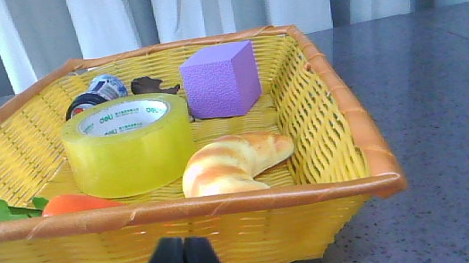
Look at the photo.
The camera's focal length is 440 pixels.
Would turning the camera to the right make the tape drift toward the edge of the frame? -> Yes.
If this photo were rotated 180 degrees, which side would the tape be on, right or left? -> Right.
